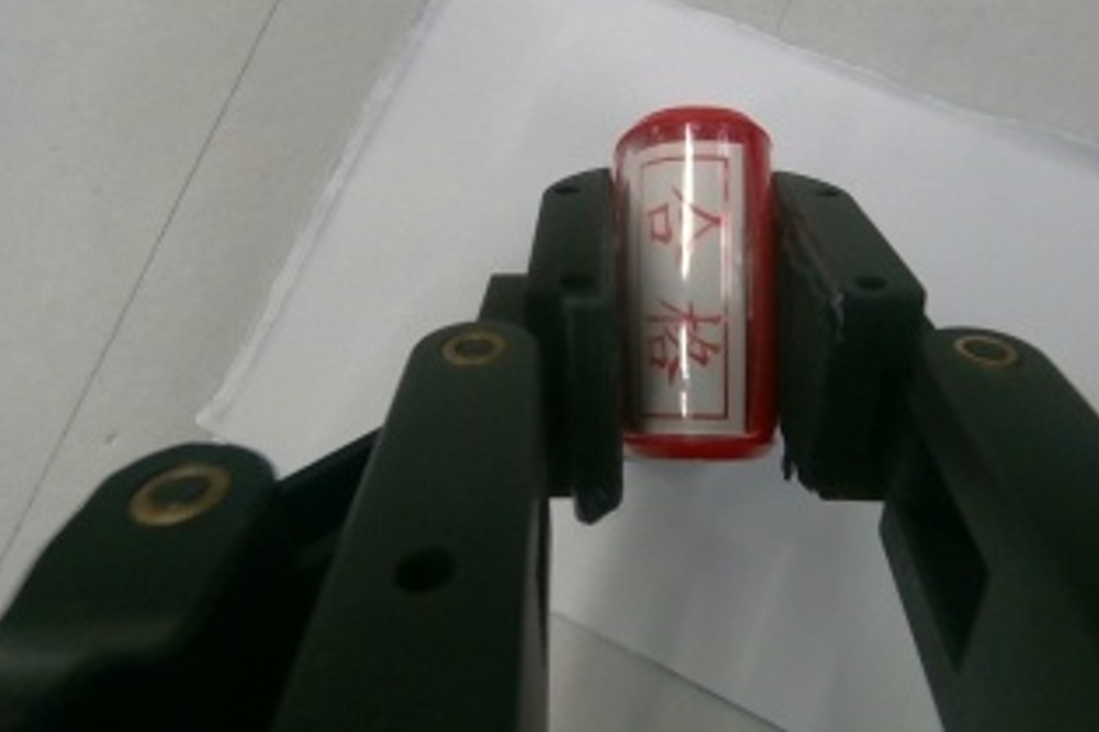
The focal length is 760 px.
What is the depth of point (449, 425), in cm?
6.8
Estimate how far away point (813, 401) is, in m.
0.089
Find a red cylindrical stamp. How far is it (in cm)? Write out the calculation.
Pixel: (694, 148)
Edge pixels: (689, 109), (703, 455)
Size in pixels = sqrt((703 - 689)**2 + (455 - 109)**2) = 346 px
True size ~ 4.8 cm
Distance from the camera = focal length * true size / size in pixels = 760 * 4.8 / 346 = 10.5 cm
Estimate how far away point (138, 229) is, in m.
0.141
